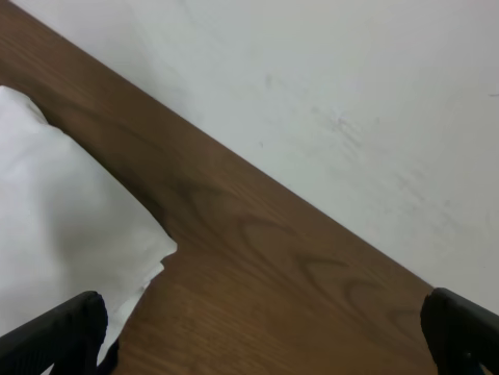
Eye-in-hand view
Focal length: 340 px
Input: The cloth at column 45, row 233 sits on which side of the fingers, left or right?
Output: left
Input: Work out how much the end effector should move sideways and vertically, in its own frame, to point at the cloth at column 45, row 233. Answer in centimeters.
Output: left: 16.0 cm, then down: 6.5 cm
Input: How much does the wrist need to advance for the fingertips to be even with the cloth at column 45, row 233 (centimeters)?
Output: 13.3 cm
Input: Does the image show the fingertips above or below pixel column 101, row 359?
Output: above
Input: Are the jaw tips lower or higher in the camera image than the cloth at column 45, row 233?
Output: lower
